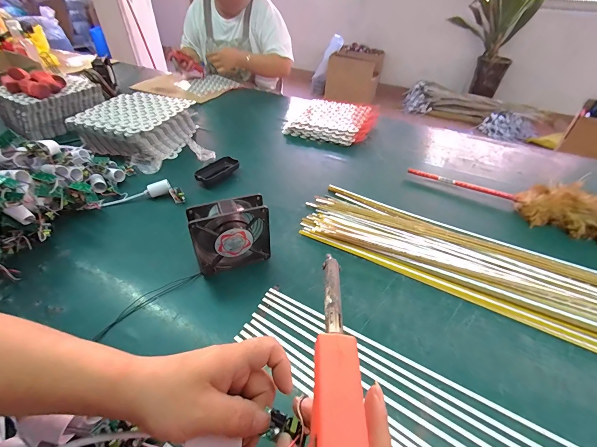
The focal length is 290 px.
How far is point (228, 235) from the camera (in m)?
0.459
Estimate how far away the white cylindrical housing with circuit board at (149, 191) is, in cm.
63.7
